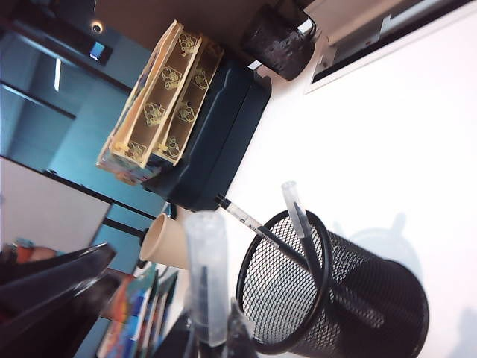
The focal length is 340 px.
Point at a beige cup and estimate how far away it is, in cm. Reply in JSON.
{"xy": [165, 244], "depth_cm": 48.3}
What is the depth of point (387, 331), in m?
0.23
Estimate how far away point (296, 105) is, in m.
0.52
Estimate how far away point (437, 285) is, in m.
0.23
